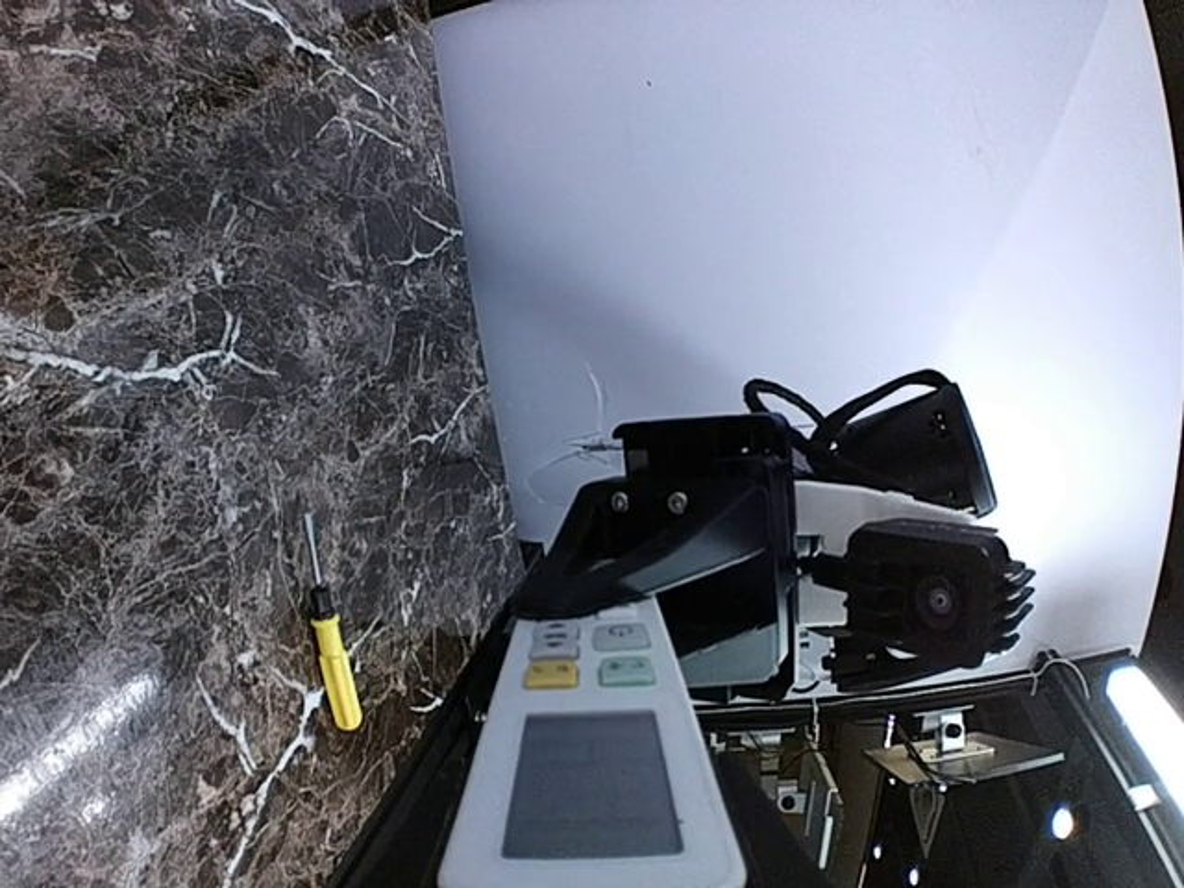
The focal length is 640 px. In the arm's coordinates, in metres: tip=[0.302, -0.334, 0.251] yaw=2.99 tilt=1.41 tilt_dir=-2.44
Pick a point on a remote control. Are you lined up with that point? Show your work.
Remote control: pixel (596, 787)
Where the gripper would land, going straight down: left of the image
Error right in the image: about -0.017 m, ignoring height (the point only appears right of the landing spot because of the viewpoint)
Error up in the image: about 0.001 m
Image right, in the arm's axes = (cos(yaw), sin(yaw)) = (cos(2.99), sin(2.99)) = (-0.989, 0.151)
Image up, in the arm's axes = (-sin(yaw), cos(yaw)) = (-0.151, -0.989)
Move = error right * image right + error up * image up = -0.017 * (-0.989, 0.151) + 0.001 * (-0.151, -0.989) = (0.017, -0.004) m
Goal = tip + move = (0.302, -0.334) + (0.017, -0.004) = (0.319, -0.338) m
Distance to move = sqrt(0.017^2 + (-0.004)^2) = 0.017 m
Lined up (within 0.02 m)? 0.017 < 0.02, so yes
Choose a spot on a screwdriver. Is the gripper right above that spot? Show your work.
Screwdriver: pixel (332, 663)
Where the gripper would land, going straight down: left of the image
Error right in the image: about 0.232 m
Error up in the image: about 0.037 m
Image right, in the arm's axes = (cos(yaw), sin(yaw)) = (cos(2.99), sin(2.99)) = (-0.989, 0.151)
Image up, in the arm's axes = (-sin(yaw), cos(yaw)) = (-0.151, -0.989)
Move = error right * image right + error up * image up = 0.232 * (-0.989, 0.151) + 0.037 * (-0.151, -0.989) = (-0.235, -0.002) m
Goal = tip + move = (0.302, -0.334) + (-0.235, -0.002) = (0.067, -0.336) m
Distance to move = sqrt((-0.235)^2 + (-0.002)^2) = 0.235 m
Lined up (within 0.02 m)? 0.235 >= 0.02, so no
